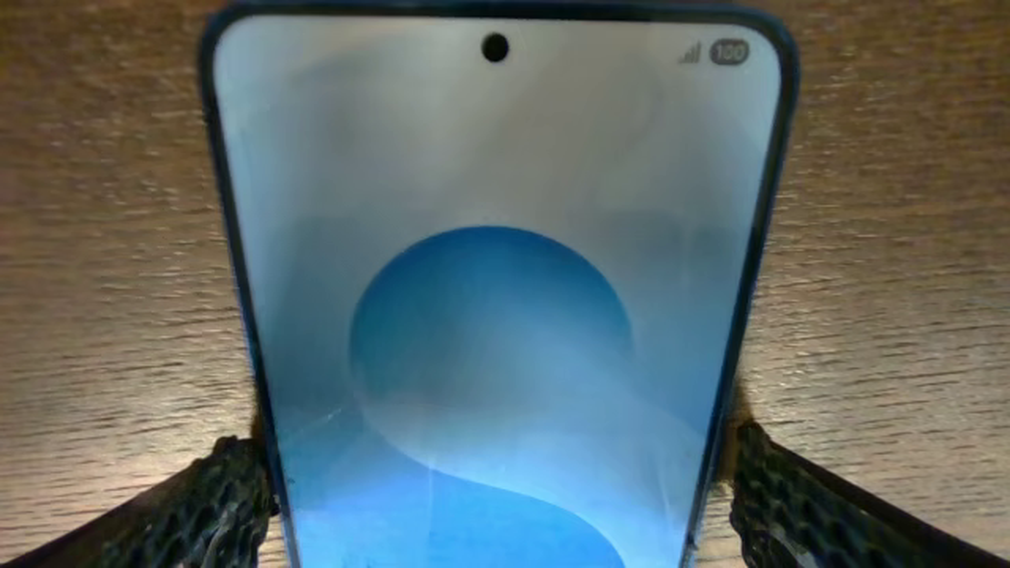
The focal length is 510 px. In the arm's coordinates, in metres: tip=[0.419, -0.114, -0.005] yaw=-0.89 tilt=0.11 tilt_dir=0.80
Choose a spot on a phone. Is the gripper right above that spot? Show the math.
Phone: pixel (499, 163)
Going straight down, the gripper lands at: (501, 466)
Gap right in the image ≈ -0.001 m
Gap up in the image ≈ 0.056 m
Image right, in the arm's axes = (cos(yaw), sin(yaw)) = (cos(-0.89), sin(-0.89)) = (0.629, -0.777)
Image up, in the arm's axes = (-sin(yaw), cos(yaw)) = (0.777, 0.629)
Move = gap right * image right + gap up * image up = -0.001 * (0.629, -0.777) + 0.056 * (0.777, 0.629) = (0.043, 0.036) m
Goal = tip + move = (0.419, -0.114) + (0.043, 0.036) = (0.462, -0.078) m
Length of the move = sqrt(0.043^2 + 0.036^2) = 0.056 m
Lined up (within 0.02 m)? 0.056 >= 0.02, so no
